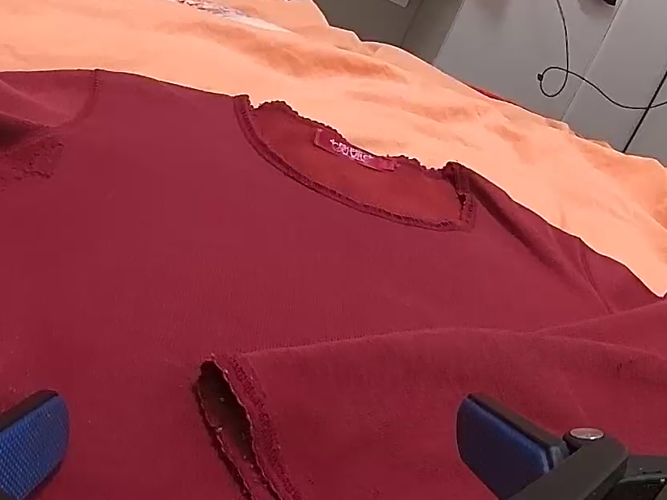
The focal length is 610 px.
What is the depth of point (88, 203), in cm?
25.3
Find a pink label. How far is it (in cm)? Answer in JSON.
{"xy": [325, 139], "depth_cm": 38.8}
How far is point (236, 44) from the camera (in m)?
0.504
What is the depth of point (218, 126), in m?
0.369
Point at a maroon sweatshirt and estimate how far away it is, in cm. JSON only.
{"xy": [262, 314], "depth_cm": 23.5}
